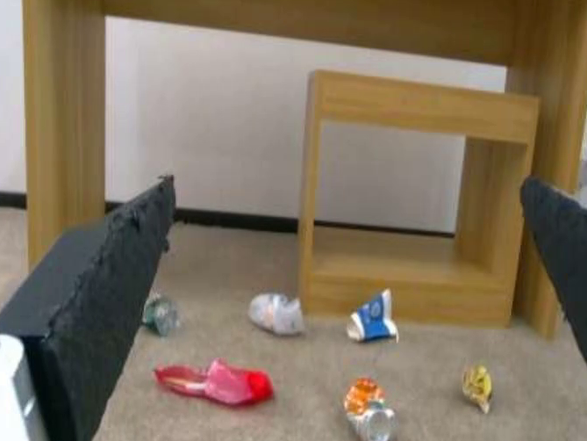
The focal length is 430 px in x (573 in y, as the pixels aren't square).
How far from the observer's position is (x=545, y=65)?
1.131 meters

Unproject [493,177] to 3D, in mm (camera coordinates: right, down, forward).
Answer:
(591, -96, 1207)

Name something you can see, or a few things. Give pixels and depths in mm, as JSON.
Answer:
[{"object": "red wrapper", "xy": [215, 385], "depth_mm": 783}, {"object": "crushed can", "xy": [369, 410], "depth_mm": 722}]

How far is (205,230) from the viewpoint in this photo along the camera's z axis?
1620 mm

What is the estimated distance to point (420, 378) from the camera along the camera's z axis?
0.903 meters

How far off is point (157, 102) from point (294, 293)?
825 mm

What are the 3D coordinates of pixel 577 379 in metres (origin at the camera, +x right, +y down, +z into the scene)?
(0.659, 0.276, 0.945)

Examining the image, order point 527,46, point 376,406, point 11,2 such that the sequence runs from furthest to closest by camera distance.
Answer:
point 11,2 → point 527,46 → point 376,406

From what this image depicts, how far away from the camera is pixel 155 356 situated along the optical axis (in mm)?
901

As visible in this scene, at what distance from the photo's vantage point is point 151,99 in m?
1.614

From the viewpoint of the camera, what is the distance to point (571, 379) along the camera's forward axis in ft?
3.095

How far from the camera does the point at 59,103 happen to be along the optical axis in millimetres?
1077

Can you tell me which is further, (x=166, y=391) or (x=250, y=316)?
(x=250, y=316)

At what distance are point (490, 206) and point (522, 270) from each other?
0.163 meters

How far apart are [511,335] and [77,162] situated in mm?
1244

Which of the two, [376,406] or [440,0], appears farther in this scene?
[440,0]

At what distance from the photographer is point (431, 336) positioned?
105.5 centimetres

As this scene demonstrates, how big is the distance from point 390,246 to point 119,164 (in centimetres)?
104.7
